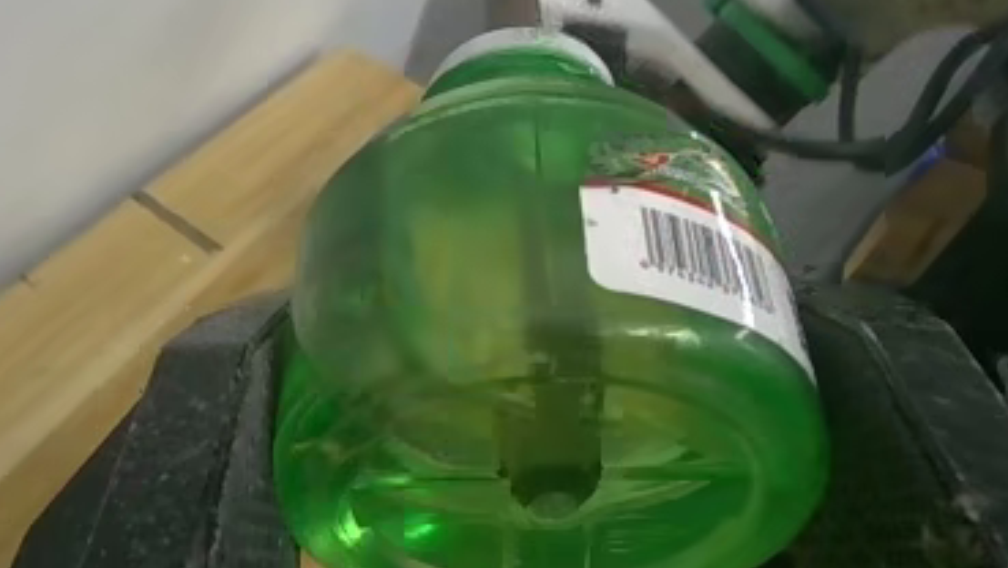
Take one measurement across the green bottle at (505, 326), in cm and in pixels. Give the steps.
Actual size ≈ 3.8 cm
Endpoints: (293, 326), (799, 326)
Apparent size = 799 − 293 = 506 px
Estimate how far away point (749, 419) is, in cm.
7.7
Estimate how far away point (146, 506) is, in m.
0.067
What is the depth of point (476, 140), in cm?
8.6
